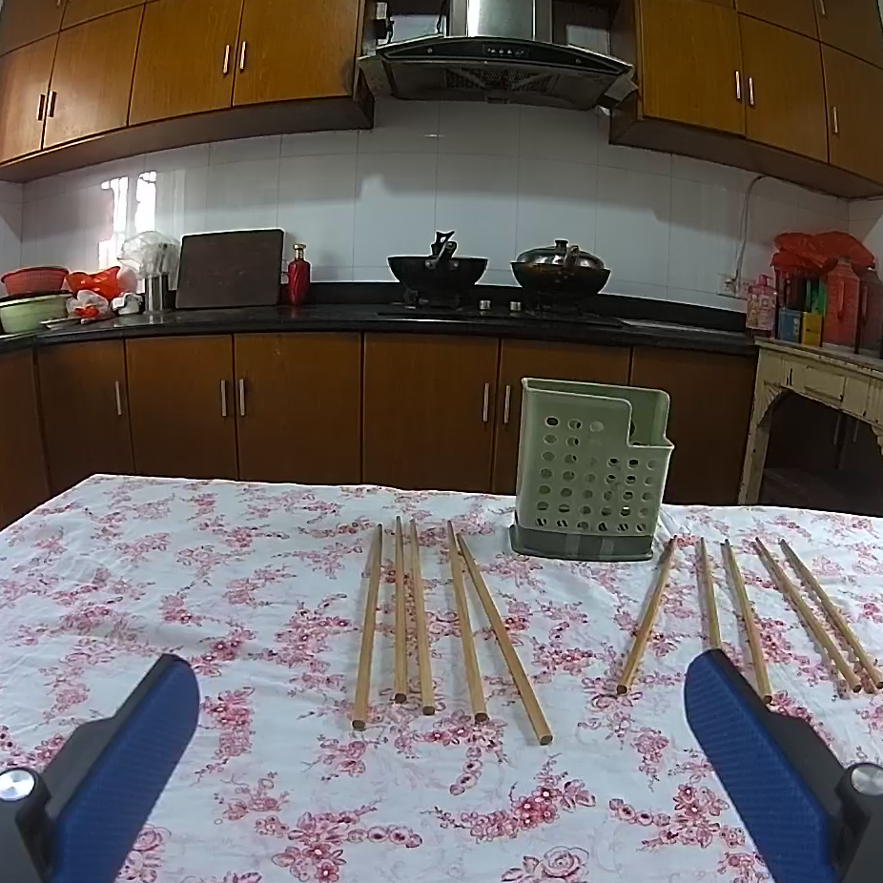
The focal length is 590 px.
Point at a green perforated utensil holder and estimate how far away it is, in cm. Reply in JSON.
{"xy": [592, 462], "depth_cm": 46.8}
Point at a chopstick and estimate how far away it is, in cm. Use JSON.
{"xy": [656, 596], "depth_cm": 43.0}
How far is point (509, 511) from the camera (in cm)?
59.3
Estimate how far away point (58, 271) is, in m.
1.81
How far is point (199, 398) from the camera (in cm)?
161.6
